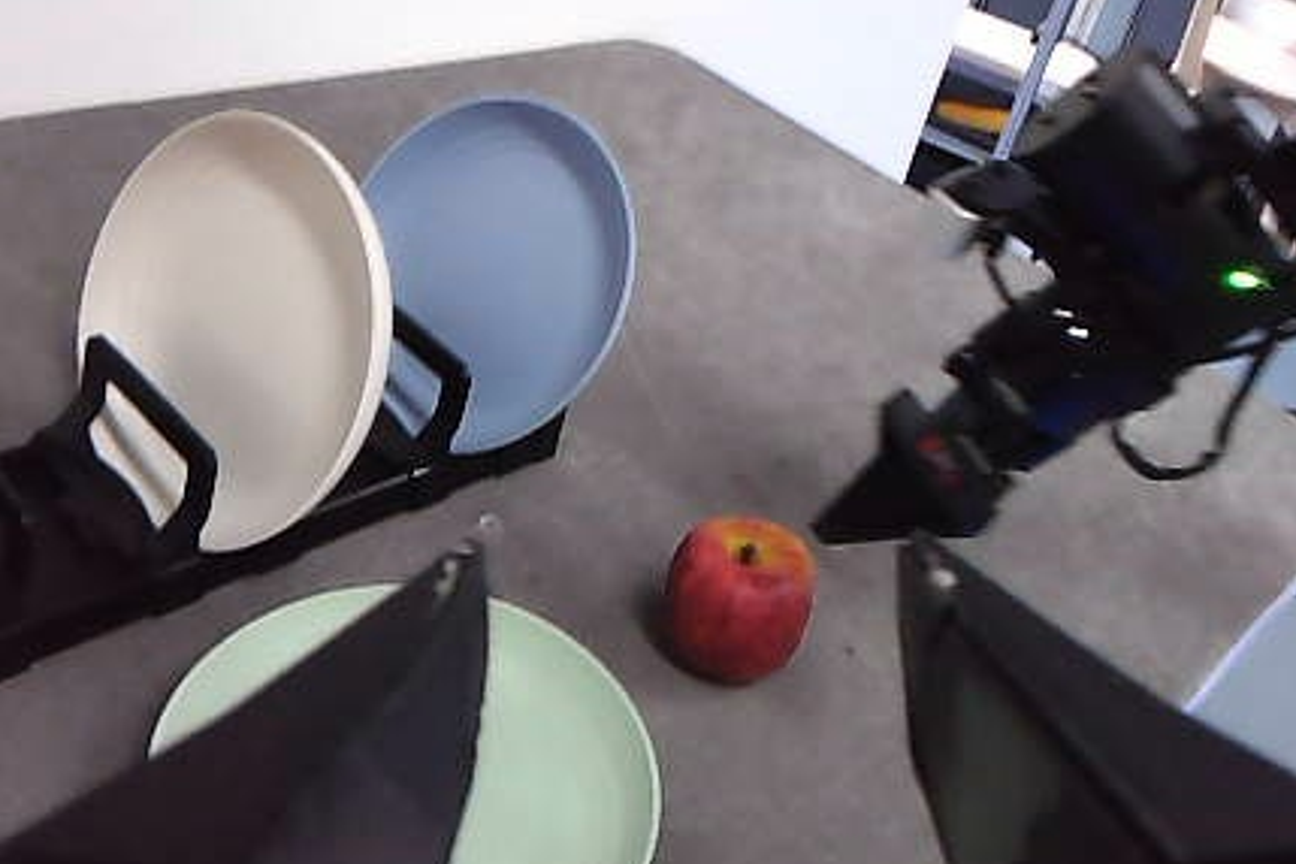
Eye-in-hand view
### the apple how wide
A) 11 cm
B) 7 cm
B

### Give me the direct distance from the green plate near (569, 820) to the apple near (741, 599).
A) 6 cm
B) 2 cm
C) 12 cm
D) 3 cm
C

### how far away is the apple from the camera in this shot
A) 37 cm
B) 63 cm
B

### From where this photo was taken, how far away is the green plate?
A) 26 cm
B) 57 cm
B

